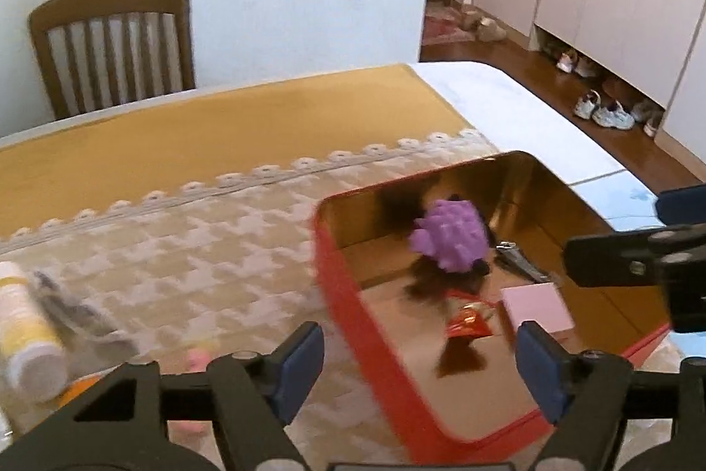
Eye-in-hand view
Prompt: how wide the purple spiky toy located at <451, 236> is? Round it.
Response: About 0.04 m

